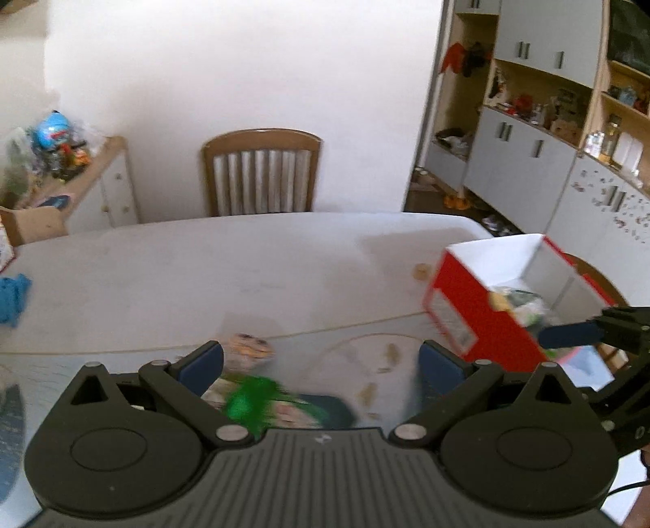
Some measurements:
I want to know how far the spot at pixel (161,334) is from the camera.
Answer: 36.0 cm
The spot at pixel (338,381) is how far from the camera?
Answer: 34.3 cm
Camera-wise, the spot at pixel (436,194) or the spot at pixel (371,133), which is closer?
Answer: the spot at pixel (371,133)
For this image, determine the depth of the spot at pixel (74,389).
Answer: 6.3 cm
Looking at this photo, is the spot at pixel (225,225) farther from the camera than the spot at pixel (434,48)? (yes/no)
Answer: no
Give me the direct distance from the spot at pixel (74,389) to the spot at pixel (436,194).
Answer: 305.4 cm
